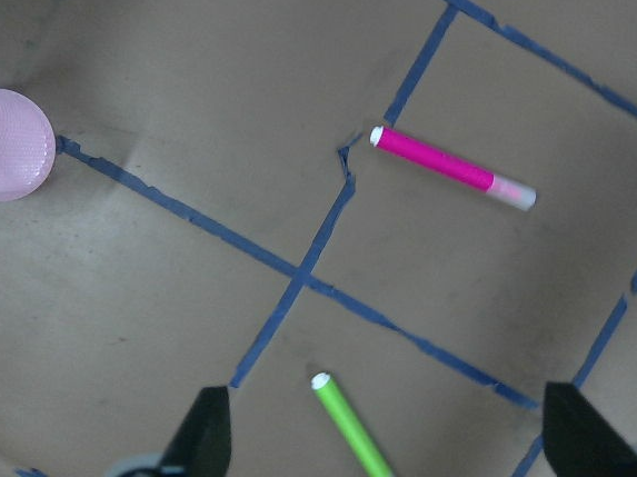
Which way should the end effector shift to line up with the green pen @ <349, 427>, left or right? left
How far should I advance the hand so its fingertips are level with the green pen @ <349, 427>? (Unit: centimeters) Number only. 21.8
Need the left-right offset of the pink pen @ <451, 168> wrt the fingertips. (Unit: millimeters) right: 65
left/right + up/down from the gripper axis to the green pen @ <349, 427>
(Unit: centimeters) left: 1.0; down: 12.7
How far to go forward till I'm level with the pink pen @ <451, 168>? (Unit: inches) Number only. 8.8
